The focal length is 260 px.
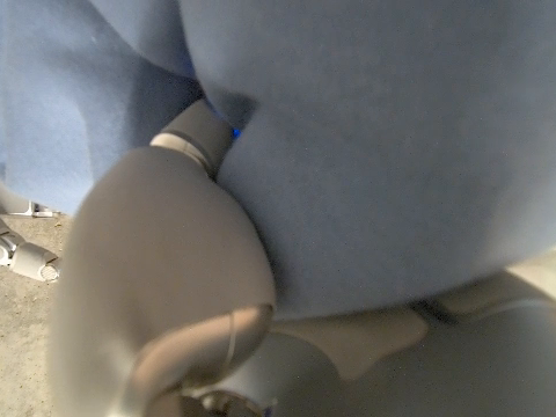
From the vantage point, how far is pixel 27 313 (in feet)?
1.476

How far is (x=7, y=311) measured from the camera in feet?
1.422

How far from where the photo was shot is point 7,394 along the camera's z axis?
1.374 ft

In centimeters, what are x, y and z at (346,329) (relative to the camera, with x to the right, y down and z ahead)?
(1.6, 2.6, 6.3)

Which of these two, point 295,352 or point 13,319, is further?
point 13,319

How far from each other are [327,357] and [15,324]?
0.675 metres

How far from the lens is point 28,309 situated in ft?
1.480

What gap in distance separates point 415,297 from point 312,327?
0.082 ft

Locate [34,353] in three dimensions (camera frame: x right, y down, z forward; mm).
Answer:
(-490, 269, 448)

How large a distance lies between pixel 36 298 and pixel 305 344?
25.83 inches

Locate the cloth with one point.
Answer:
(399,139)

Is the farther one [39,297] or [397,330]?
[39,297]

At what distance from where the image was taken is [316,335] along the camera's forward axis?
0.205 ft

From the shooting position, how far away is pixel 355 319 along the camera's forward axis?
0.212 feet

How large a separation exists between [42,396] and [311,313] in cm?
69.3

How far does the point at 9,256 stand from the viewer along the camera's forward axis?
0.661ft

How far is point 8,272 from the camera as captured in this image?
441mm
